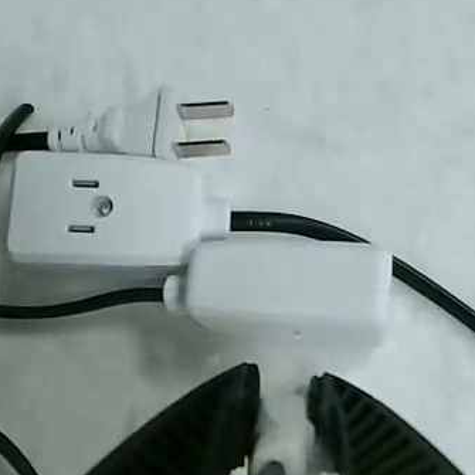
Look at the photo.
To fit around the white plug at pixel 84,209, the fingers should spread 1.2 inches.
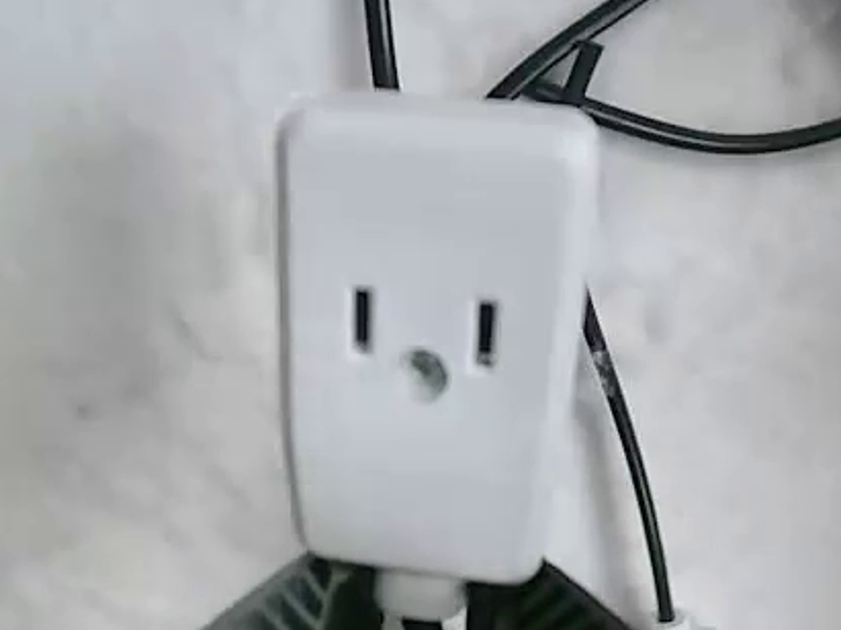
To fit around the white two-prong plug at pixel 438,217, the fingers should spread 1.3 inches.
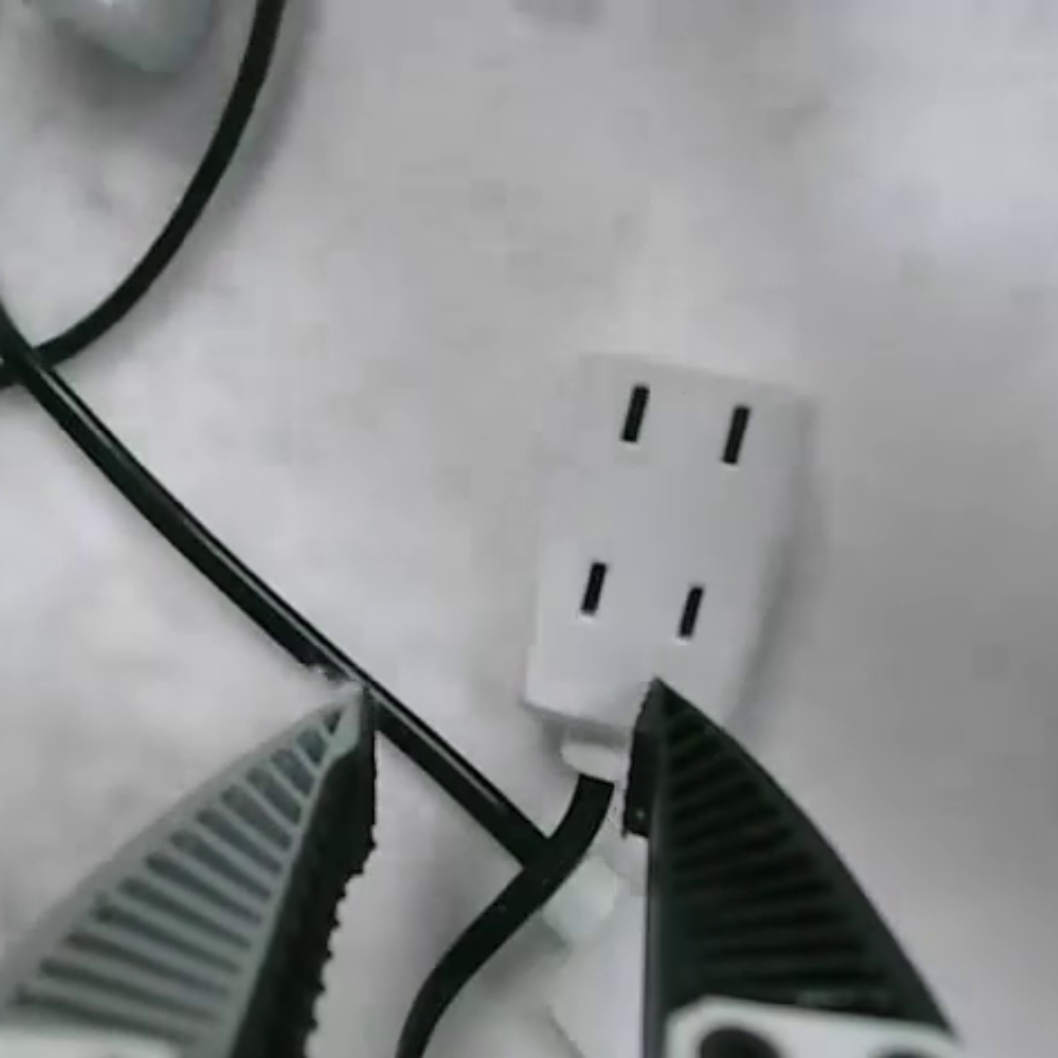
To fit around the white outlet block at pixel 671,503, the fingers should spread 1.2 inches.
